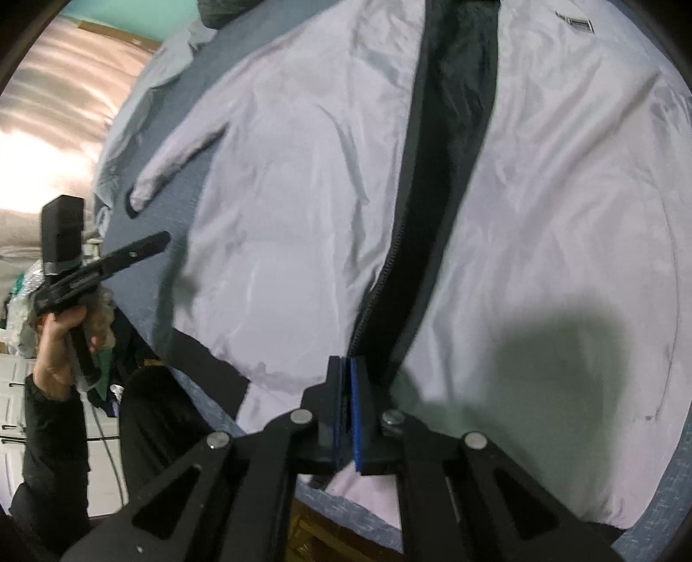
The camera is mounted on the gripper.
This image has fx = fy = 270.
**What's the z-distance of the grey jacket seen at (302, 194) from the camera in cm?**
Around 20.2 cm.

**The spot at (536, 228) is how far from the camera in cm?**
Around 11.7 cm.

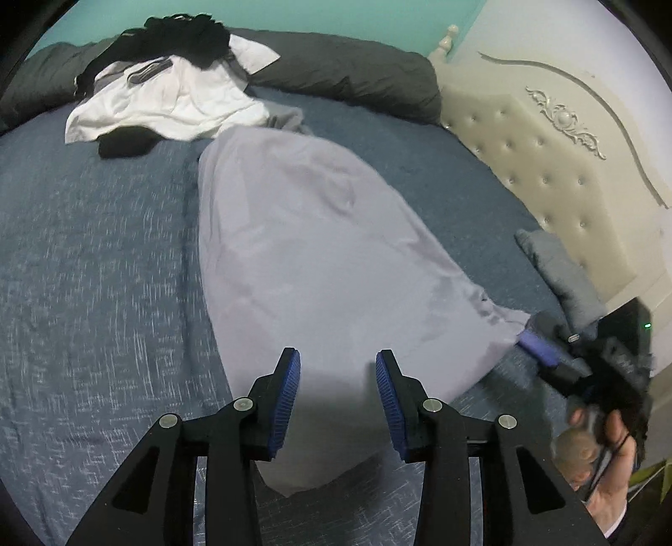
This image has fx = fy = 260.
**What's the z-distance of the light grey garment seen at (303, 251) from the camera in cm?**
Around 17.4 cm.

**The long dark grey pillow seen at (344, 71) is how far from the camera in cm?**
Around 60.7 cm.

